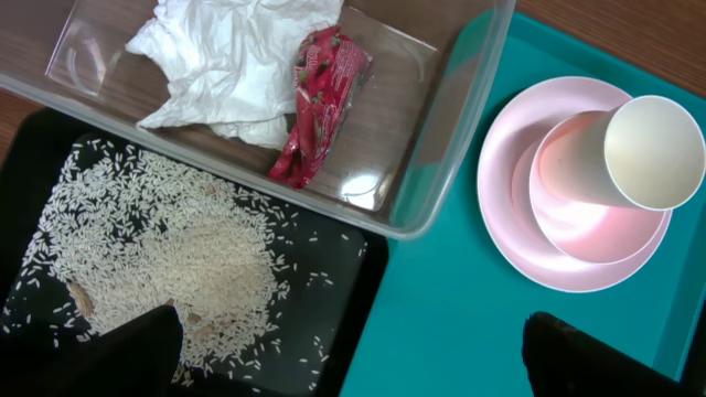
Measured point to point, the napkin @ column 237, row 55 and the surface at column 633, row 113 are 28 cm apart.
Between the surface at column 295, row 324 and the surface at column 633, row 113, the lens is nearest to the surface at column 633, row 113.
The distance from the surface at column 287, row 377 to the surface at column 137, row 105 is 25 cm.
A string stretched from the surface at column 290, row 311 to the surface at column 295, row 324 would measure 1 cm.
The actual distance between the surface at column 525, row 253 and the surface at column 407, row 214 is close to 13 cm.
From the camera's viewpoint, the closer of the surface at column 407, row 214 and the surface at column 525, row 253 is the surface at column 407, row 214.
